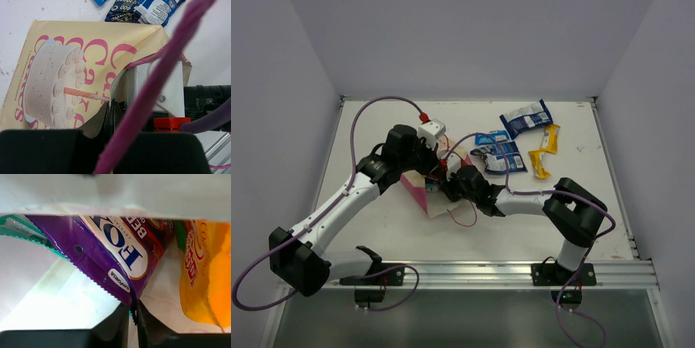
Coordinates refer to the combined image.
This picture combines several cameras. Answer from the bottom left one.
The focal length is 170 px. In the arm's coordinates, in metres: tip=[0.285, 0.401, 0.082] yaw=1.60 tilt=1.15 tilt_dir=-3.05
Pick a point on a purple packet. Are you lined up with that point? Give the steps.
Purple packet: at (113, 256)
Where the gripper would land, going straight down: (131, 300)
Error right in the picture ~ -0.007 m
Error up in the picture ~ 0.024 m
Picture right, in the arm's axes = (cos(yaw), sin(yaw)) = (cos(1.60), sin(1.60)) = (-0.029, 1.000)
Picture up, in the arm's axes = (-sin(yaw), cos(yaw)) = (-1.000, -0.029)
Move = error right * picture right + error up * picture up = -0.007 * (-0.029, 1.000) + 0.024 * (-1.000, -0.029) = (-0.024, -0.008) m
Target = tip + move = (0.285, 0.401) + (-0.024, -0.008) = (0.261, 0.393) m
Length of the move = sqrt((-0.024)**2 + (-0.008)**2) = 0.025 m
Lined up (within 0.02 m)? 0.025 >= 0.02, so no
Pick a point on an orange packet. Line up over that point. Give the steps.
Orange packet: at (224, 281)
Where the gripper would land, going straight down: (131, 300)
Error right in the picture ~ 0.061 m
Error up in the picture ~ 0.002 m
Picture right, in the arm's axes = (cos(yaw), sin(yaw)) = (cos(1.60), sin(1.60)) = (-0.029, 1.000)
Picture up, in the arm's axes = (-sin(yaw), cos(yaw)) = (-1.000, -0.029)
Move = error right * picture right + error up * picture up = 0.061 * (-0.029, 1.000) + 0.002 * (-1.000, -0.029) = (-0.004, 0.061) m
Target = tip + move = (0.285, 0.401) + (-0.004, 0.061) = (0.281, 0.462) m
Length of the move = sqrt((-0.004)**2 + 0.061**2) = 0.061 m
Lined up before moving (within 0.02 m)? 0.061 >= 0.02, so no
